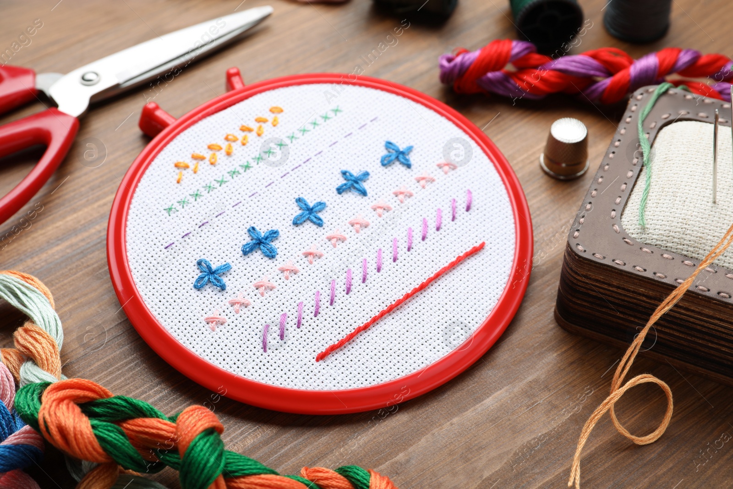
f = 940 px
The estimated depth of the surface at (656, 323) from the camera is 34cm.
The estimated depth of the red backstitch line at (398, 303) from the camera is 35cm.
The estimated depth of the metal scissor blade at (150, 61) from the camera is 42cm.
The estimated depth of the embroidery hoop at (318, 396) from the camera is 34cm.
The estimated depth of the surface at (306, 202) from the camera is 37cm.
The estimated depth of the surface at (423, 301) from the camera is 36cm.
